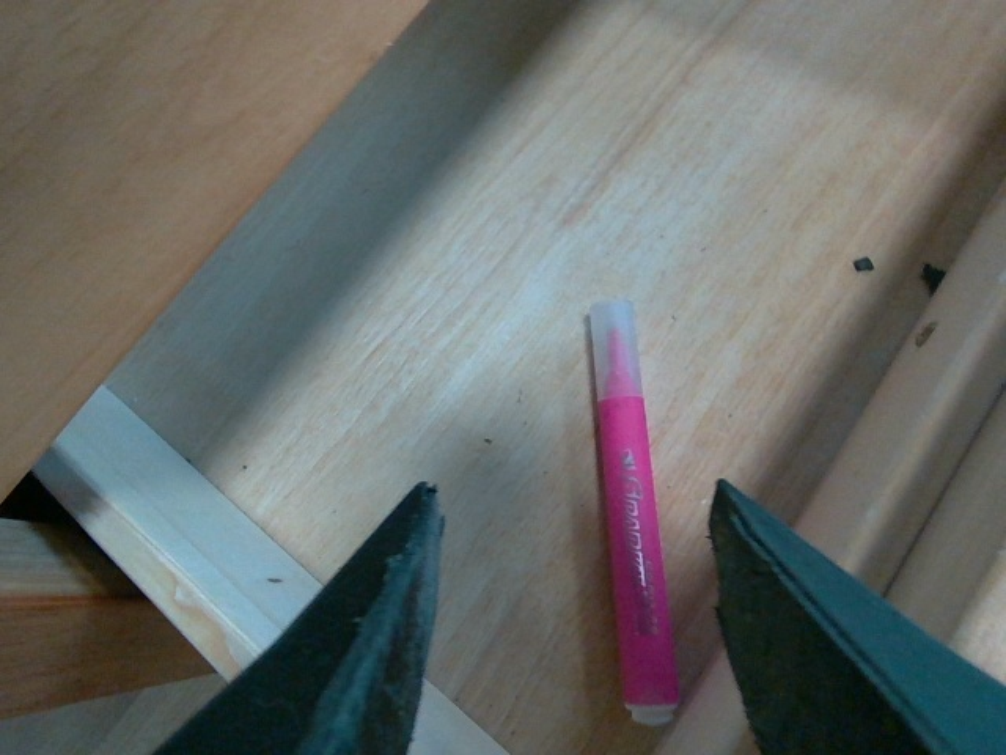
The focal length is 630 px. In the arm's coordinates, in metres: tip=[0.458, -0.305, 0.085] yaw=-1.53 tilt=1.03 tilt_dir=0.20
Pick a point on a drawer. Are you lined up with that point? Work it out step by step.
Drawer: at (473, 315)
Going straight down, the gripper lands at: (611, 611)
Offset right in the picture ~ -0.045 m
Offset up in the picture ~ 0.110 m
Picture right, in the arm's axes = (cos(yaw), sin(yaw)) = (cos(-1.53), sin(-1.53)) = (0.041, -0.999)
Picture up, in the arm's axes = (-sin(yaw), cos(yaw)) = (0.999, 0.041)
Move = offset right * picture right + offset up * picture up = -0.045 * (0.041, -0.999) + 0.110 * (0.999, 0.041) = (0.108, 0.049) m
Target = tip + move = (0.458, -0.305) + (0.108, 0.049) = (0.566, -0.256) m
Distance to move = sqrt(0.108**2 + 0.049**2) = 0.119 m
Lined up (within 0.02 m)? 0.119 >= 0.02, so no
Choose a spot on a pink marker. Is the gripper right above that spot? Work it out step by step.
Pink marker: at (632, 551)
Going straight down, the gripper lands at: (611, 611)
Offset right in the picture ~ 0.008 m
Offset up in the picture ~ 0.017 m
Picture right, in the arm's axes = (cos(yaw), sin(yaw)) = (cos(-1.53), sin(-1.53)) = (0.041, -0.999)
Picture up, in the arm's axes = (-sin(yaw), cos(yaw)) = (0.999, 0.041)
Move = offset right * picture right + offset up * picture up = 0.008 * (0.041, -0.999) + 0.017 * (0.999, 0.041) = (0.017, -0.007) m
Target = tip + move = (0.458, -0.305) + (0.017, -0.007) = (0.475, -0.312) m
Distance to move = sqrt(0.017**2 + (-0.007)**2) = 0.018 m
Lined up (within 0.02 m)? 0.018 < 0.02, so yes
